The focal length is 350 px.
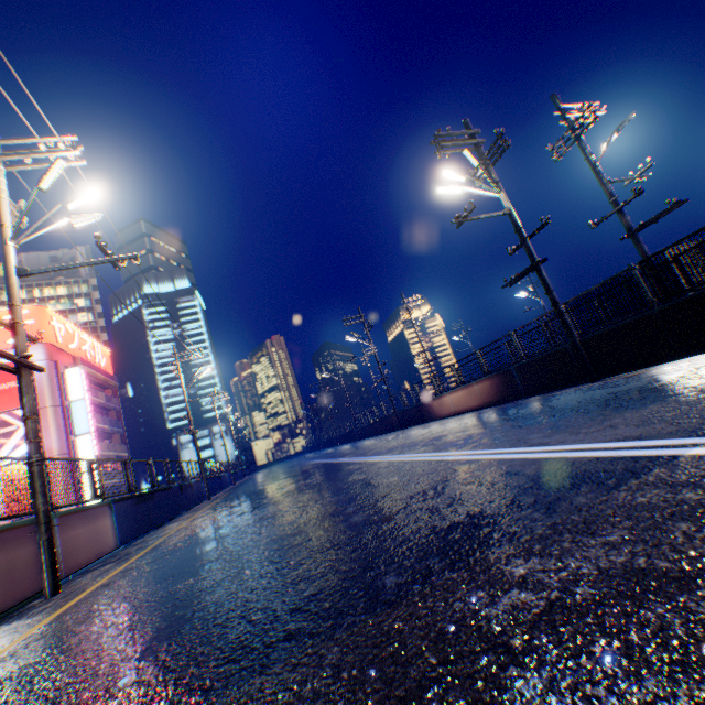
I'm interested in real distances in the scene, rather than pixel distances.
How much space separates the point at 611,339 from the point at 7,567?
46.8ft

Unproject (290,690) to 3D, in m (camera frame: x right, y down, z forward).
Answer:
(-0.25, 1.36, 1.42)

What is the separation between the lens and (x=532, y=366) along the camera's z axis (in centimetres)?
1309

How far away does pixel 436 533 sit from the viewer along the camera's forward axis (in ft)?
8.47

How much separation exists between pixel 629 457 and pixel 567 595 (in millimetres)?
1910

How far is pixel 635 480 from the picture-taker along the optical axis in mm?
2297

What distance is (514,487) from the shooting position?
9.95 feet

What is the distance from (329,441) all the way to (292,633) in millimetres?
57558

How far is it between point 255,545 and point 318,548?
1.44 metres

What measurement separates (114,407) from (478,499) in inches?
2062

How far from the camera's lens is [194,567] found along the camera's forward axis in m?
4.21

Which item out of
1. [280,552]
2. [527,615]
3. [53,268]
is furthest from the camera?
[53,268]

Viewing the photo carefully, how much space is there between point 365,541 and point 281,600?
2.83 ft

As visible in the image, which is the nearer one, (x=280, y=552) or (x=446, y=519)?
(x=446, y=519)

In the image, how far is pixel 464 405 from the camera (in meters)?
18.0

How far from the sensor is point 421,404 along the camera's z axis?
892 inches

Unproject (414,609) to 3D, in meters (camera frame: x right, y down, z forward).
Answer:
(0.30, 1.23, 1.69)

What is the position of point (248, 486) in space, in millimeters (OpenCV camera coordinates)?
(-6105, 7849, 20672)

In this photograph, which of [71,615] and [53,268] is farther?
[53,268]

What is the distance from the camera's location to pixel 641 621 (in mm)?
1154

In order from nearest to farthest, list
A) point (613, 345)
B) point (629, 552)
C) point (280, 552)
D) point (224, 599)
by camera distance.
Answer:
point (629, 552) → point (224, 599) → point (280, 552) → point (613, 345)

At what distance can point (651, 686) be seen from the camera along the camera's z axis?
933 millimetres

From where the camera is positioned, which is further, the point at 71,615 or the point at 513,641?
the point at 71,615
